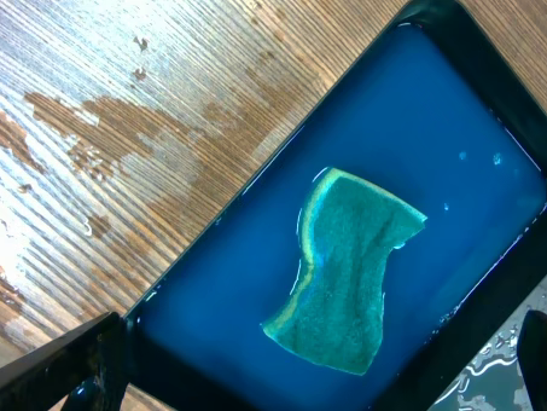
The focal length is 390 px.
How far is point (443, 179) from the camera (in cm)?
26.5
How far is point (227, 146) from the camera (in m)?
0.235
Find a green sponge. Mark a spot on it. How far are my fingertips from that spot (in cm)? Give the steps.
Where the fingertips would meet: pixel (320, 333), depth: about 9.5 cm
Green sponge: pixel (360, 223), depth: about 22.9 cm
Ahead = object depth - fingertip depth = 22.9 - 9.5 = 13.4 cm
Right of the fingertips: about 2.2 cm
Down from the fingertips: about -1.7 cm
Distance = sqrt(ahead^2 + right^2 + down^2) = sqrt(13.4^2 + 2.2^2 + (-1.7)^2) = 13.7 cm
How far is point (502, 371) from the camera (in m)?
0.309
